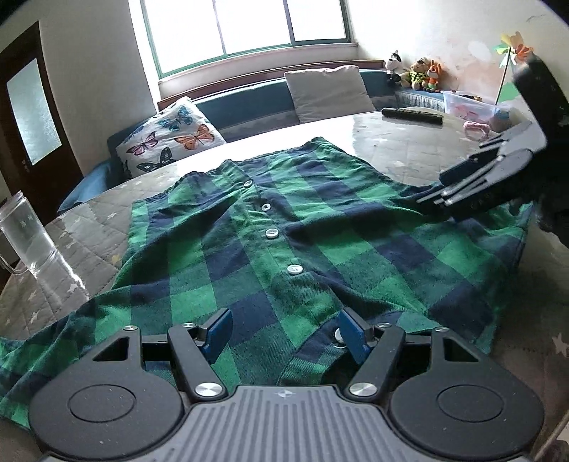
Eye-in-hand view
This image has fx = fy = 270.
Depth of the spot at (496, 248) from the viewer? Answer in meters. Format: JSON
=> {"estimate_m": 0.182}
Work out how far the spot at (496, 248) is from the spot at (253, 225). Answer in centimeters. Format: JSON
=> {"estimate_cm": 25.0}
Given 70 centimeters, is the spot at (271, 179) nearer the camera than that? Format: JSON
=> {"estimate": true}
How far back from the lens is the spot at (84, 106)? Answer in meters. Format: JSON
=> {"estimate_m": 1.318}
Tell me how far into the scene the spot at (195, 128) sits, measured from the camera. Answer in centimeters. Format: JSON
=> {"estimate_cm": 144.3}
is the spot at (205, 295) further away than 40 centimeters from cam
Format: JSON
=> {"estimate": false}
